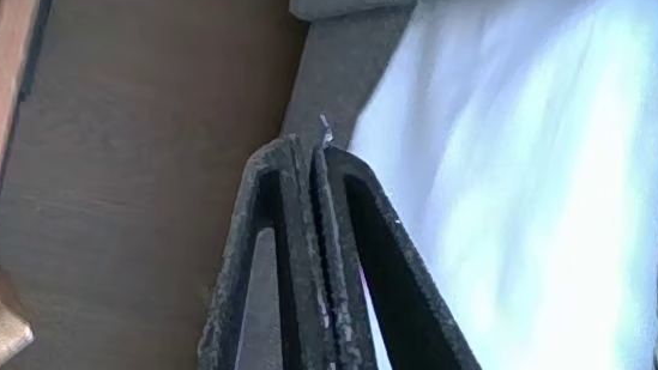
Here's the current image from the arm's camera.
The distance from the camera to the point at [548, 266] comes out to 45.1 centimetres.
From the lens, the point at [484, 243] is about 50.2 centimetres away.
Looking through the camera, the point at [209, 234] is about 85.9 centimetres away.
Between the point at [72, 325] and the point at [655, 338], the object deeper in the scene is the point at [72, 325].
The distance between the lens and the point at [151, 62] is 83.2 centimetres.
